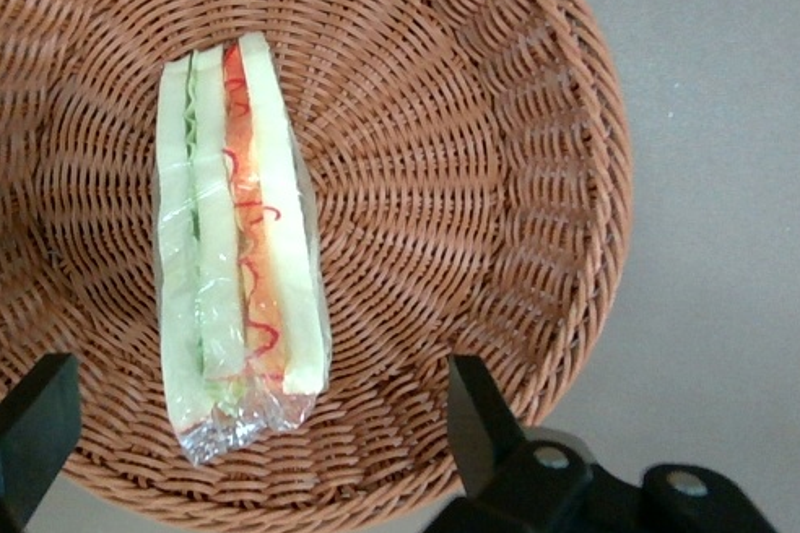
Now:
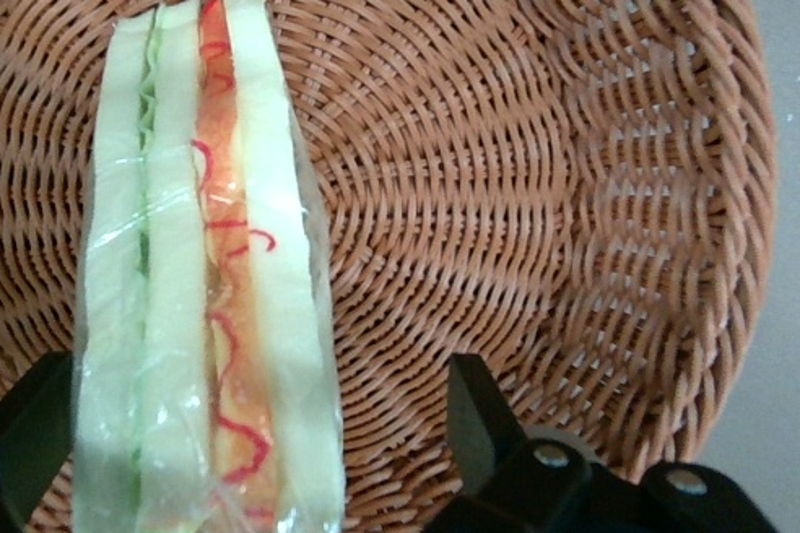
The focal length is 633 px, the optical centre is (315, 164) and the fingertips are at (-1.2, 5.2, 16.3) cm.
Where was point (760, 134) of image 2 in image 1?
[616, 130]
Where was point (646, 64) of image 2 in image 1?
[543, 82]
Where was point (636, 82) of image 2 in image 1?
[538, 95]
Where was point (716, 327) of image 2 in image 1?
[593, 268]
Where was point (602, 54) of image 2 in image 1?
[515, 75]
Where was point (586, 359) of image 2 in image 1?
[514, 300]
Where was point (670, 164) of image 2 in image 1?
[564, 154]
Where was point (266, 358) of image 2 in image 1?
[276, 287]
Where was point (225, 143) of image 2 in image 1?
[245, 150]
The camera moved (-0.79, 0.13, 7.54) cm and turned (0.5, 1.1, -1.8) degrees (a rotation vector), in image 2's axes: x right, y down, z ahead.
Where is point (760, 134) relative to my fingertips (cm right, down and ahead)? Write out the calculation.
In image 1: (616, 130)
Lens distortion: small
Without the rotation = (616, 130) rotated by (-0.5, -1.1, 1.8) degrees = (602, 145)
Parallax in x = 602 - 760 = -158 px
Pixels from centre = 602 - 315 = 287 px
Depth = (focal length * move right - pixels from centre * move ahead) / parallax = (633 * (-0.79) - 287 * 7.54) / (-158) = (-500.07 - 2163.98) / (-158) = -2664.05 / (-158) = 16.9 cm
Right of the camera = (x - centre x) * depth / focal length = (760 - 315) * 16.9 / 633 = 11.9 cm
Down from the camera = (y - centre y) * depth / focal length = (134 - 164) * 16.9 / 633 = -0.8 cm
Offset = (right, down, depth) - fingertips = (11.9, -0.8, 16.9) - (-1.2, 5.2, 16.3) = (13.1, -6.0, 0.6) cm
Between the fingers? no
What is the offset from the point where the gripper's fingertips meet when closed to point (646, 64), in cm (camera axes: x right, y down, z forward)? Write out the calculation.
In image 1: (543, 82)
Lens distortion: small
Without the rotation = (543, 82) rotated by (-0.5, -1.1, 1.8) degrees = (531, 95)
Parallax in x = 531 - 646 = -115 px
Pixels from centre = 531 - 315 = 216 px
Depth = (focal length * move right - pixels from centre * move ahead) / parallax = (633 * (-0.79) - 216 * 7.54) / (-115) = (-500.07 - 1628.64) / (-115) = -2128.71 / (-115) = 18.5 cm
Right of the camera = (x - centre x) * depth / focal length = (646 - 315) * 18.5 / 633 = 9.7 cm
Down from the camera = (y - centre y) * depth / focal length = (64 - 164) * 18.5 / 633 = -2.9 cm
Offset = (right, down, depth) - fingertips = (9.7, -2.9, 18.5) - (-1.2, 5.2, 16.3) = (10.9, -8.1, 2.2) cm
Between the fingers? no
